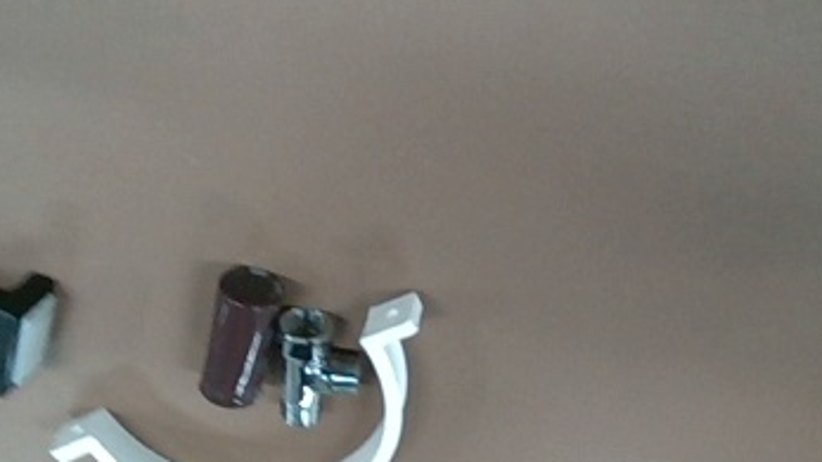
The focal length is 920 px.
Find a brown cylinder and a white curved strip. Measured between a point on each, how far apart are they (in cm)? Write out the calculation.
Brown cylinder: pixel (249, 299), depth ≈ 39.5 cm
White curved strip: pixel (95, 437), depth ≈ 44.4 cm
Gap in the image plane ≈ 10.9 cm
Depth gap = 44.4 − 39.5 = 4.9 cm
Total distance = √(gap in the image plane² + depth gap²) = √(10.9² + 4.9²) = 12.0 cm
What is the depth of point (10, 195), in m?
0.39
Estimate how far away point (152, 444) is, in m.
0.47
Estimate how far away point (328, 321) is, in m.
0.42
